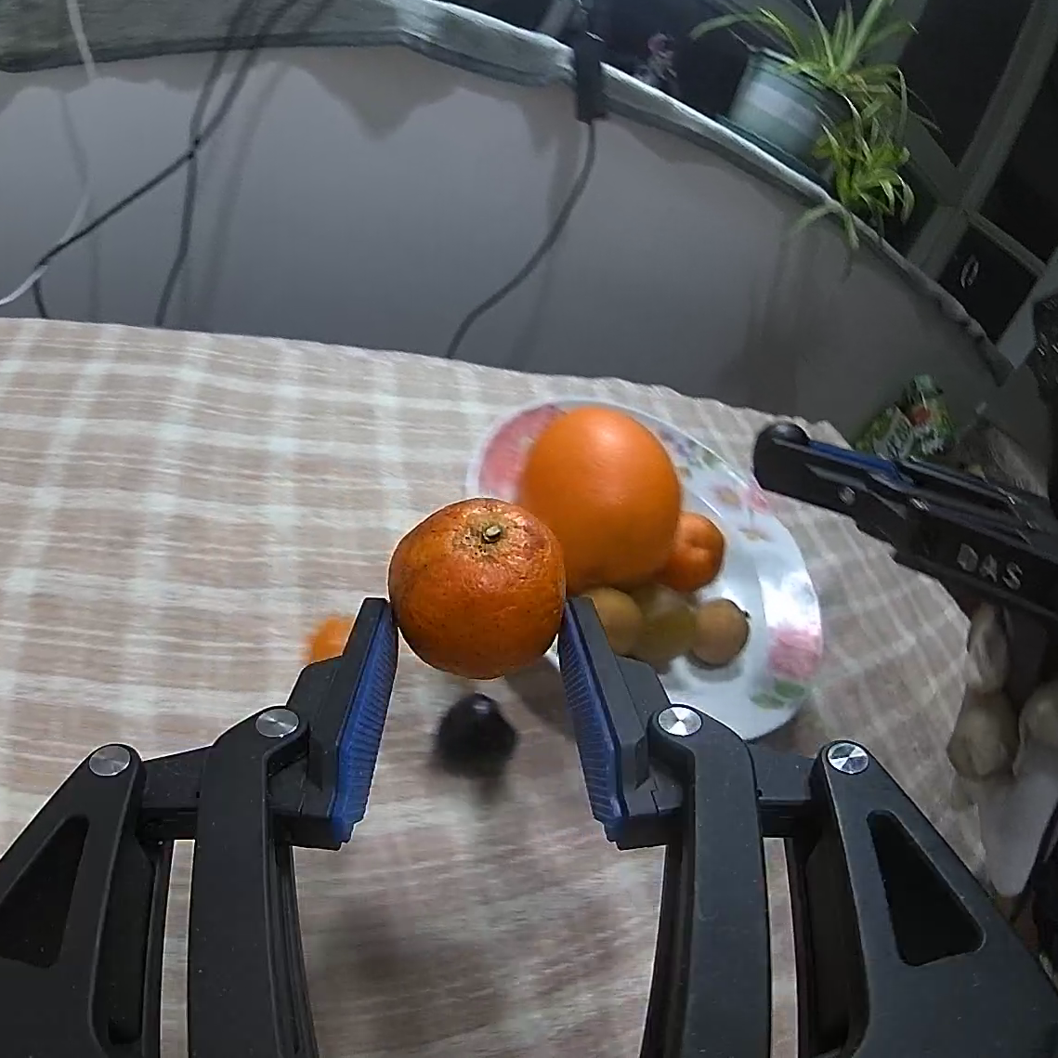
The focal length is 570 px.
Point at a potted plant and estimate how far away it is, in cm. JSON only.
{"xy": [816, 84], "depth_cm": 40.4}
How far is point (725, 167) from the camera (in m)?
0.426
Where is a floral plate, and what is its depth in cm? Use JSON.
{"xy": [792, 594], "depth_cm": 24.3}
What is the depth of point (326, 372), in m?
0.285
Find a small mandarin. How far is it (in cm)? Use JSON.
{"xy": [695, 548], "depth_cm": 22.9}
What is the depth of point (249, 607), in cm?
18.1
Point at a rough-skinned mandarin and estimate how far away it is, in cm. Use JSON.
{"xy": [478, 590], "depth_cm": 10.8}
